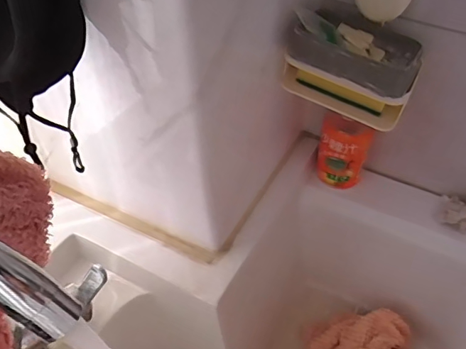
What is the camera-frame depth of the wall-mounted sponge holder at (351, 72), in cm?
45.8
